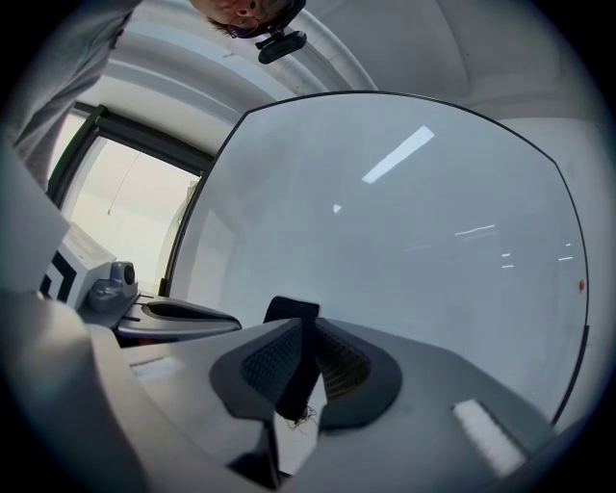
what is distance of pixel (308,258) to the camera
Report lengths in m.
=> 0.188 m
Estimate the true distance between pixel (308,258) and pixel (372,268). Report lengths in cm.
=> 8.0 cm
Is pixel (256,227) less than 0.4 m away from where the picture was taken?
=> yes
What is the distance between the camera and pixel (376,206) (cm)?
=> 17.8 cm
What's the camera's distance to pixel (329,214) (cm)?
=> 19.5 cm
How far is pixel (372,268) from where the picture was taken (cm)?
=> 16.2 cm
